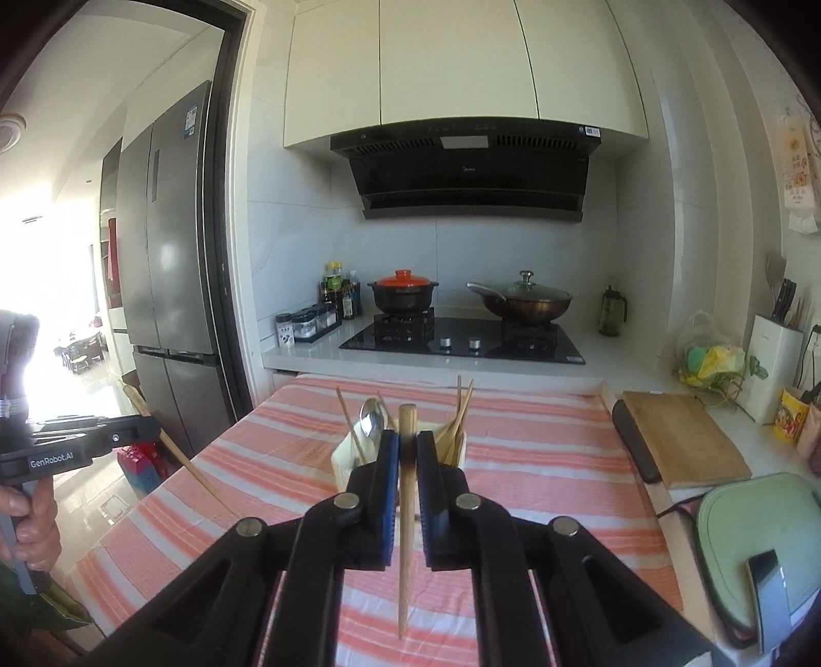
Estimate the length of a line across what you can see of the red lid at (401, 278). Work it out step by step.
True size ≈ 15.4 cm
Edges: (383, 278), (426, 278)
Size in the image = 426 − 383 = 43 px
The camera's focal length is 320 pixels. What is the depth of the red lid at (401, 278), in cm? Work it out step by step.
Depth = focal length × true size ÷ size in the image = 320 × 15.4 ÷ 43 = 114.6 cm
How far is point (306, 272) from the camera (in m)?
1.201
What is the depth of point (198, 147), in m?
0.723
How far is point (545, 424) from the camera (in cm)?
63.6
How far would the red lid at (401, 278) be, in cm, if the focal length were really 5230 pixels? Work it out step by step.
Depth = focal length × true size ÷ size in the image = 5230 × 15.4 ÷ 43 = 1873.1 cm
